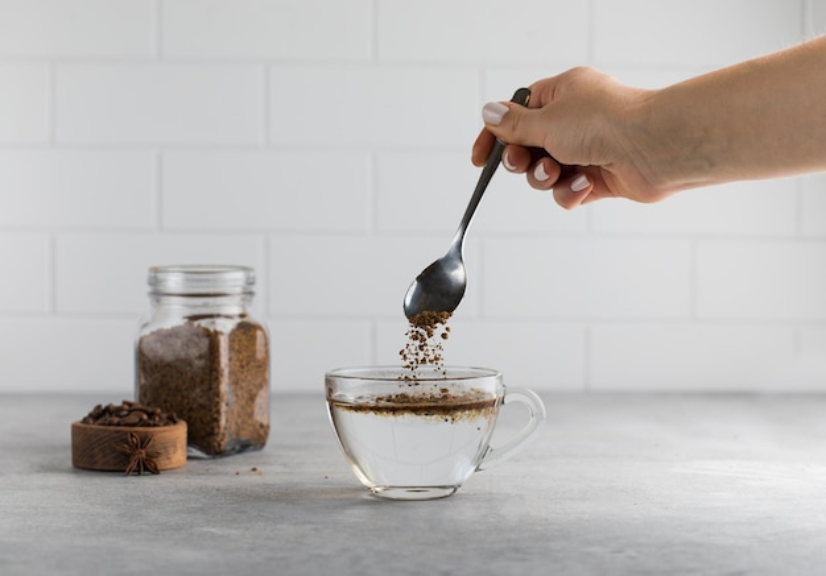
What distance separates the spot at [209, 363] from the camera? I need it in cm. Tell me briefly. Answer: Estimated at 102.7 cm.
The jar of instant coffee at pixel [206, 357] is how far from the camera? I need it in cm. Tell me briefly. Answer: The jar of instant coffee at pixel [206, 357] sits about 102.7 cm away.
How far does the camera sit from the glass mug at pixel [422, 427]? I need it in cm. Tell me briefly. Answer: Estimated at 89.1 cm.
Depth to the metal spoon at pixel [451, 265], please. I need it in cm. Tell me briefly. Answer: Roughly 99.8 cm from the viewpoint.
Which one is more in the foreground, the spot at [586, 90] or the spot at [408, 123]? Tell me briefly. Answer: That's the spot at [586, 90].
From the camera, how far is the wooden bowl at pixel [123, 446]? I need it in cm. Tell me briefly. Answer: About 98.6 cm from the camera.
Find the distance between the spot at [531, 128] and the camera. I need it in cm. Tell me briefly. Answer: Around 101.1 cm.
